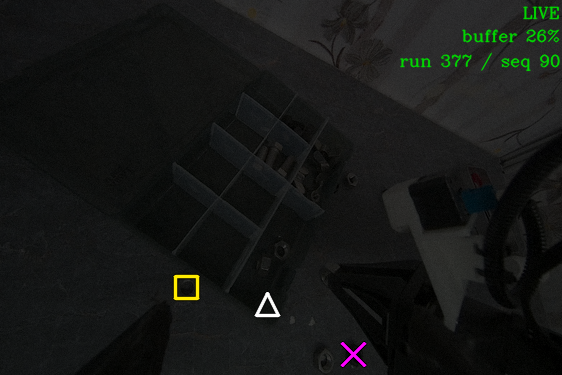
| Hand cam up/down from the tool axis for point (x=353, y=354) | down |
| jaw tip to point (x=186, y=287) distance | 9.3 inches |
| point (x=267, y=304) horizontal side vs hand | left |
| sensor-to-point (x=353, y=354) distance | 13.2 inches |
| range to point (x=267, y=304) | 12.0 inches |
